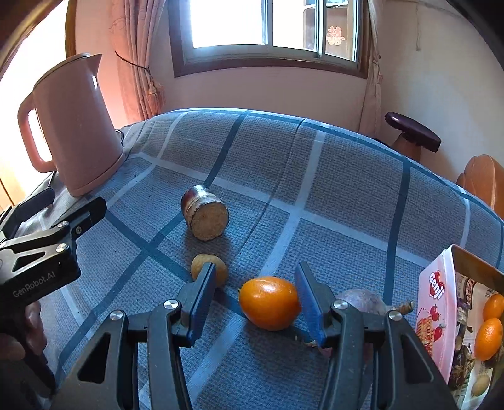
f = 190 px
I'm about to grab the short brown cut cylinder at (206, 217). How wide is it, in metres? 0.035 m.
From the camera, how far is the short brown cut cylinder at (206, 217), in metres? 0.156 m.
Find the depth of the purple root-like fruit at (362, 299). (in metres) 0.087 m.
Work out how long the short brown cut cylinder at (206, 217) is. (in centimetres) 4.9 cm.
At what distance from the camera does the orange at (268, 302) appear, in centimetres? 10.5 cm.
